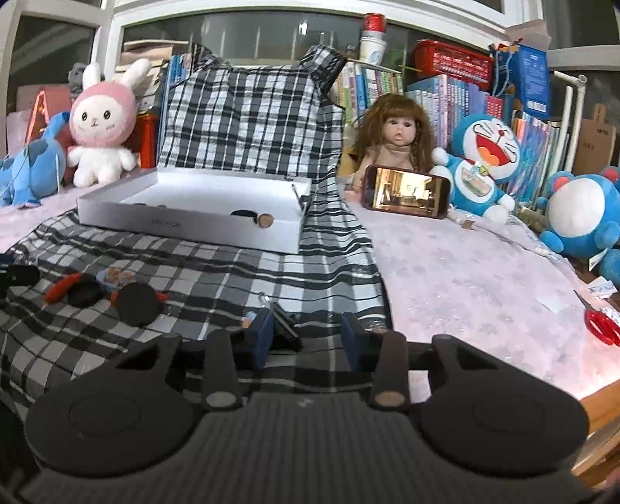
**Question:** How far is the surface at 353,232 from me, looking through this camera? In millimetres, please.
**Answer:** The camera sees the surface at 353,232 at a depth of 357mm.

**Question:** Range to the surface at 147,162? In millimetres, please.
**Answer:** The distance between the lens and the surface at 147,162 is 609mm.

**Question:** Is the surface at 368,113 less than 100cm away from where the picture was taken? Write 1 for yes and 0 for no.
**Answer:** 1

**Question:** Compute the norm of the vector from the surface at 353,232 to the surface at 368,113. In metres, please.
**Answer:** The distance separating the surface at 353,232 and the surface at 368,113 is roughly 0.32m.

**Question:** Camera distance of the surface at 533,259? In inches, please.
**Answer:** The surface at 533,259 appears at a camera distance of 14in.

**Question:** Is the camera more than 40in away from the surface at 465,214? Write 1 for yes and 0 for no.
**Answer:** 0

